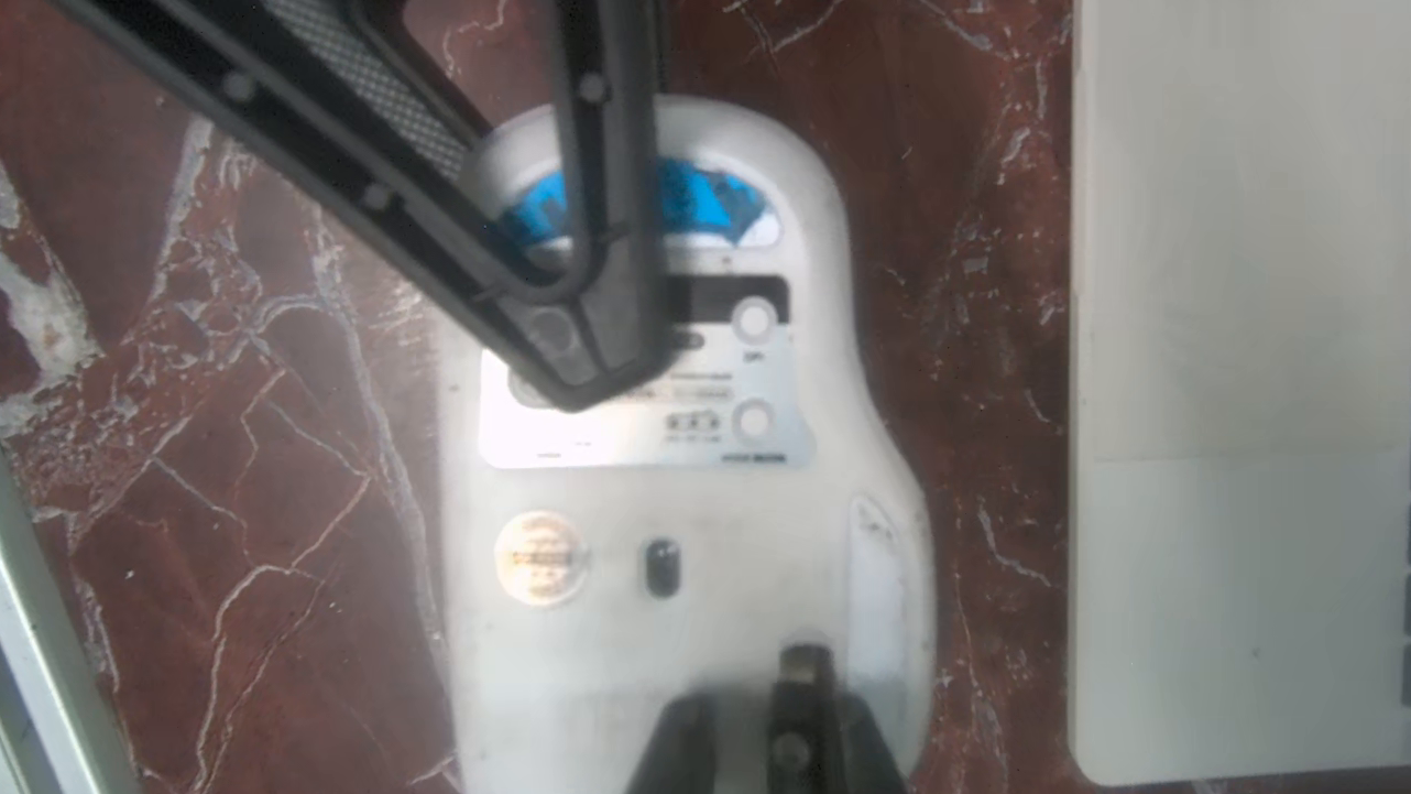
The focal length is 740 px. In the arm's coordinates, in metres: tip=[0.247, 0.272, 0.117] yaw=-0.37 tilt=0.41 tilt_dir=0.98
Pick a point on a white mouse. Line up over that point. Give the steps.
White mouse: at (680, 533)
Going straight down, the gripper lands at: (763, 734)
Error right in the image ≈ -0.010 m
Error up in the image ≈ 0.024 m
Image right, in the arm's axes = (cos(yaw), sin(yaw)) = (cos(-0.37), sin(-0.37)) = (0.932, -0.362)
Image up, in the arm's axes = (-sin(yaw), cos(yaw)) = (0.362, 0.932)
Move = error right * image right + error up * image up = -0.010 * (0.932, -0.362) + 0.024 * (0.362, 0.932) = (-0.001, 0.026) m
New position = tip + move = (0.247, 0.272) + (-0.001, 0.026) = (0.246, 0.298) m
Length of the move = sqrt((-0.001)^2 + 0.026^2) = 0.026 m
Already lined up (within 0.02 m)? 0.026 >= 0.02, so no
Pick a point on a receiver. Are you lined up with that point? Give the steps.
Receiver: at (801, 693)
Going straight down, the gripper lands at: (763, 734)
Error right in the image ≈ 0.005 m
Error up in the image ≈ 0.006 m
Image right, in the arm's axes = (cos(yaw), sin(yaw)) = (cos(-0.37), sin(-0.37)) = (0.932, -0.362)
Image up, in the arm's axes = (-sin(yaw), cos(yaw)) = (0.362, 0.932)
Move = error right * image right + error up * image up = 0.005 * (0.932, -0.362) + 0.006 * (0.362, 0.932) = (0.007, 0.004) m
New position = tip + move = (0.247, 0.272) + (0.007, 0.004) = (0.254, 0.276) m
Length of the move = sqrt(0.007^2 + 0.004^2) = 0.008 m
Lined up (within 0.02 m)? 0.008 < 0.02, so yes
